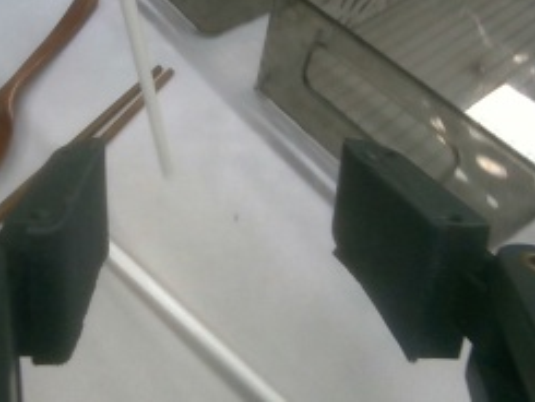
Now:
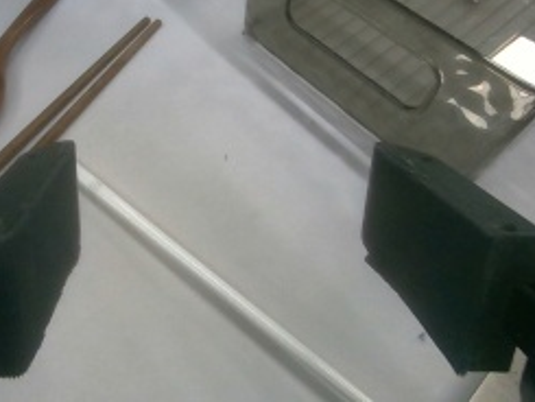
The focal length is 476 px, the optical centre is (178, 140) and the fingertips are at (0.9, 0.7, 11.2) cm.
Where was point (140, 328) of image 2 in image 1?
out of view
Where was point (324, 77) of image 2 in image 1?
[334, 139]
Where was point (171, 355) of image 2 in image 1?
out of view
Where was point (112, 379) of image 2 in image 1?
out of view
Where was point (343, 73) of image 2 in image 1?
[354, 136]
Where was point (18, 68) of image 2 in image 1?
[27, 112]
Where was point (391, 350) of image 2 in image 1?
out of view
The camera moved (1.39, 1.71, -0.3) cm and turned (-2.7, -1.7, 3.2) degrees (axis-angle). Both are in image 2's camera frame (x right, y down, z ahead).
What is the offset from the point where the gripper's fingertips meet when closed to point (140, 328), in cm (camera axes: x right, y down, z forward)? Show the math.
Same point in image 1: out of view, so can't triangulate
Estimated depth ≈ 19.7 cm
Right of the camera = (x - centre x) × depth / focal length = (140 - 178) × 19.7 / 476 = -1.6 cm
Down from the camera = (y - centre y) × depth / focal length = (328 - 140) × 19.7 / 476 = 7.8 cm
Offset = (right, down, depth) - fingertips = (-1.6, 7.8, 19.7) - (0.9, 0.7, 11.2) = (-2.5, 7.1, 8.5) cm
Between the fingers? no
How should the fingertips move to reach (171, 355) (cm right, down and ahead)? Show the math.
Same point in image 1: out of view, so can't triangulate
Estimated depth ≈ 19.0 cm
Right of the camera = (x - centre x) × depth / focal length = (171 - 178) × 19.0 / 476 = -0.3 cm
Down from the camera = (y - centre y) × depth / focal length = (355 - 140) × 19.0 / 476 = 8.6 cm
Offset = (right, down, depth) - fingertips = (-0.3, 8.6, 19.0) - (0.9, 0.7, 11.2) = (-1.2, 7.9, 7.8) cm
Between the fingers? no
